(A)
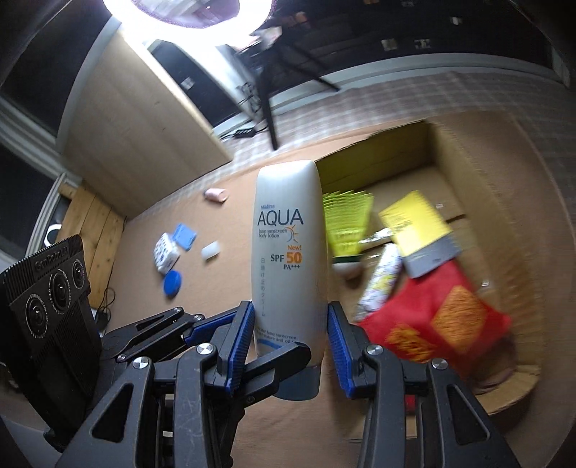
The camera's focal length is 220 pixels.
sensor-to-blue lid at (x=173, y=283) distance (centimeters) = 36.3
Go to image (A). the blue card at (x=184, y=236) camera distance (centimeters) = 41.0
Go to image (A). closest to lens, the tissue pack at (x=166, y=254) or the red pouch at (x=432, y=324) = red pouch
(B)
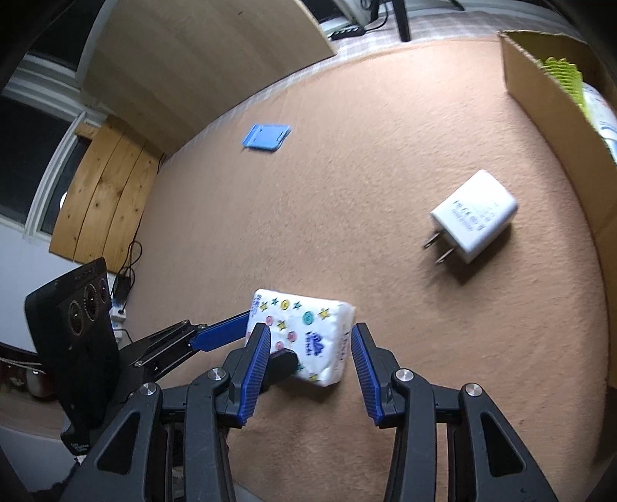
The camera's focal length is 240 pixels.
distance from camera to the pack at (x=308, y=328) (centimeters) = 14.2
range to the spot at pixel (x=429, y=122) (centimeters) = 15.4
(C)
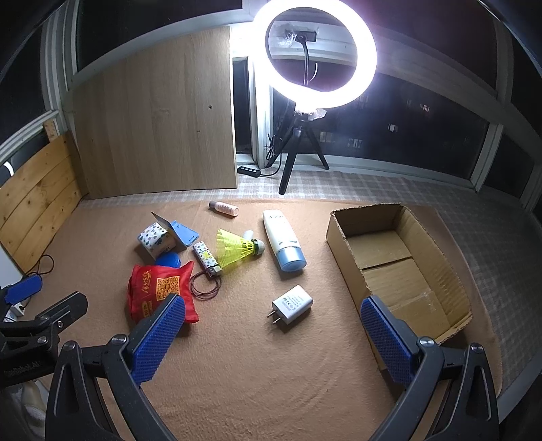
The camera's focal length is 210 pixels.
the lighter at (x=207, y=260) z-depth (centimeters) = 34.1
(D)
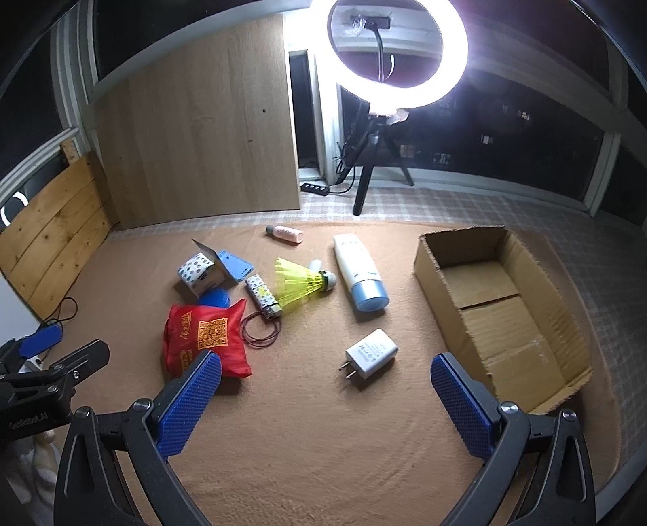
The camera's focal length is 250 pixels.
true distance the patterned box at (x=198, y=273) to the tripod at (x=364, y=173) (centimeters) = 33.8
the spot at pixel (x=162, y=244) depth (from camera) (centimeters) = 46.3
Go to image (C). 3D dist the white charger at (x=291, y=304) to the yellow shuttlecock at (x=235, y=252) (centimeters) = 11.8
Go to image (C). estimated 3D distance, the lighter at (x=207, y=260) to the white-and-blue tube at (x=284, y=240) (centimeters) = 13.4
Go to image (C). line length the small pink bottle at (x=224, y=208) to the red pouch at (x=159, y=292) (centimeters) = 22.7
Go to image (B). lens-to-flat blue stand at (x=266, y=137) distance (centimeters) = 26.8
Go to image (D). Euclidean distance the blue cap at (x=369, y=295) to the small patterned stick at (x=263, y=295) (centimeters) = 14.1
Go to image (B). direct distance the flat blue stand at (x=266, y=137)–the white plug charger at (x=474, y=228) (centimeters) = 26.1
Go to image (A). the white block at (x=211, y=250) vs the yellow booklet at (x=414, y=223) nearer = yellow booklet
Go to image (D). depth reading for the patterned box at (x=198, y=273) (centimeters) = 34.7
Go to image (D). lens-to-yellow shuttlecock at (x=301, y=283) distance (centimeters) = 30.3
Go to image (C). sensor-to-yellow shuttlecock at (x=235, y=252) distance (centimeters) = 32.0
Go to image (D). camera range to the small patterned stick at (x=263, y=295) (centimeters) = 33.0
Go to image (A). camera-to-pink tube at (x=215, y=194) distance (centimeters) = 37.8
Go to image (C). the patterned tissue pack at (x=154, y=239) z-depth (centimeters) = 35.1
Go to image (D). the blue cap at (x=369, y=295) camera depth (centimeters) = 29.4
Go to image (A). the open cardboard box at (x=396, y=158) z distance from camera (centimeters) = 21.4
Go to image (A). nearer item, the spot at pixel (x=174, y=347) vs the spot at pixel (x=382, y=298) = spot at pixel (x=174, y=347)
